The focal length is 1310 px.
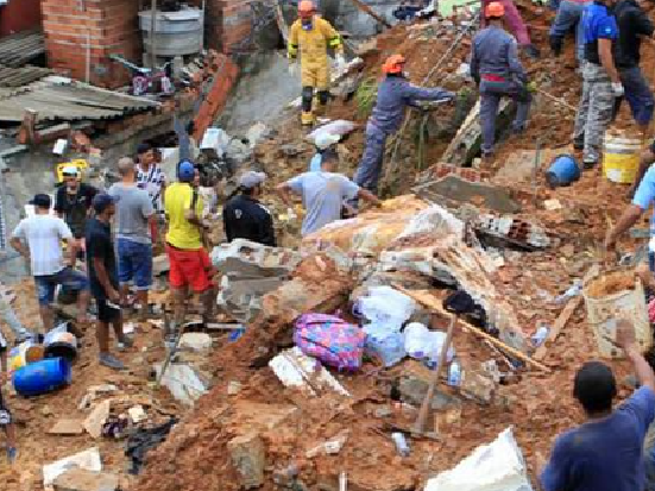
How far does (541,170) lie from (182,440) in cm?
512

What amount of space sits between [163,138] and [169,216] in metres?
7.40

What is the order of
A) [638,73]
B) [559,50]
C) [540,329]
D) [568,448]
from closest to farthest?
[568,448], [540,329], [638,73], [559,50]

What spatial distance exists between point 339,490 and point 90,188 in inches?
277

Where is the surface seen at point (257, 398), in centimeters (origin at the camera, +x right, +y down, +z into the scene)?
(-44, 96, 828)

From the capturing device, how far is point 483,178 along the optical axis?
38.3ft

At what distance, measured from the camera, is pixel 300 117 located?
16.6 m

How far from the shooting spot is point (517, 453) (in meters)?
7.18

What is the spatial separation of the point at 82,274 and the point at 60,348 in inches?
31.2

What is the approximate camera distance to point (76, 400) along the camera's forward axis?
11440 mm

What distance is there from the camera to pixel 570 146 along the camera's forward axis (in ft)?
40.8

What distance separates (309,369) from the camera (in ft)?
27.2

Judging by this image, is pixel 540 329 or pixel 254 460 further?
pixel 540 329

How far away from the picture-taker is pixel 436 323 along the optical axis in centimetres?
864

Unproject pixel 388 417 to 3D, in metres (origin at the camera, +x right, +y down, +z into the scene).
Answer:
(0.37, 1.06, 8.03)

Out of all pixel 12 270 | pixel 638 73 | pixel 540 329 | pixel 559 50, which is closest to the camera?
pixel 540 329

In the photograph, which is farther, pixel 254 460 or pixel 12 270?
pixel 12 270

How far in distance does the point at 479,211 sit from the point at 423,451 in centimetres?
347

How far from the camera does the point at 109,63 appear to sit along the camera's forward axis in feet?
63.5

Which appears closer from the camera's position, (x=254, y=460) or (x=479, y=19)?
(x=254, y=460)

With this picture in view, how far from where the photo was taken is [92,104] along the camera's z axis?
17.9 metres

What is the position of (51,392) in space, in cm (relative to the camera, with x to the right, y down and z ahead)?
(-238, 129, 1164)

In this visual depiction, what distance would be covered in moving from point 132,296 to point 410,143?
3715 mm
